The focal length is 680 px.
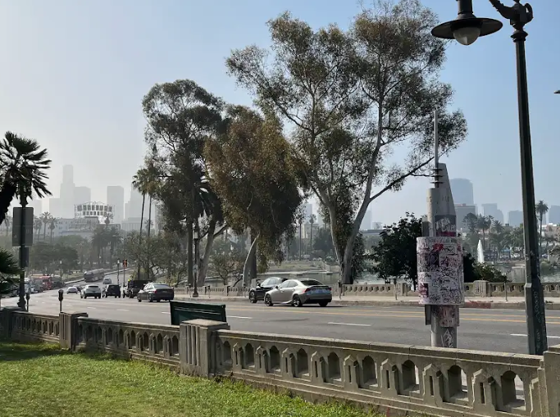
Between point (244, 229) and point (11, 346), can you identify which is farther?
point (244, 229)

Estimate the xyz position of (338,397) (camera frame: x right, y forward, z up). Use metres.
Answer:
(0.69, 8.09, -2.22)

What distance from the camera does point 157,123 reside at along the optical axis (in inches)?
2355

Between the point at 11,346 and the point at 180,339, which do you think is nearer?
the point at 180,339

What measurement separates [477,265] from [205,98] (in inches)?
1142

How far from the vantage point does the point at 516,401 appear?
21.4 feet

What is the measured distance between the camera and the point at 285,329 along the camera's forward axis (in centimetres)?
1937

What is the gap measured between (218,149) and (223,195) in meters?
3.42

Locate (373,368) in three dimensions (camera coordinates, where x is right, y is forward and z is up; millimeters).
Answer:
(1082, 7942, -1843)

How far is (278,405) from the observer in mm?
8274

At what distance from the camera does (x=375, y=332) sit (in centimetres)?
1746

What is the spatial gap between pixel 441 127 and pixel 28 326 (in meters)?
29.0

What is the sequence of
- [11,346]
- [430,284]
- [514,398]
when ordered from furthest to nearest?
1. [11,346]
2. [430,284]
3. [514,398]

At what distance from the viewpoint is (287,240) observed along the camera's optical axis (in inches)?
2173

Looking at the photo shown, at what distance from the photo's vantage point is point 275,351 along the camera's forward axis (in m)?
9.38

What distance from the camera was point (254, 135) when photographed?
47.5 meters

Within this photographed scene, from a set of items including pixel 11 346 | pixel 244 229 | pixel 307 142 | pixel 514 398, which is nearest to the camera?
pixel 514 398

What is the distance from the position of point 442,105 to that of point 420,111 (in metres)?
1.59

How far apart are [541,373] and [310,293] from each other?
2668cm

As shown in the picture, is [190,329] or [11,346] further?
[11,346]

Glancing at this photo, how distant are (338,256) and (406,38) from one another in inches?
581

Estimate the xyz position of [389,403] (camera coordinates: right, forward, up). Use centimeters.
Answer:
(118, 742, -209)

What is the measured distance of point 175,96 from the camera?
59851 millimetres
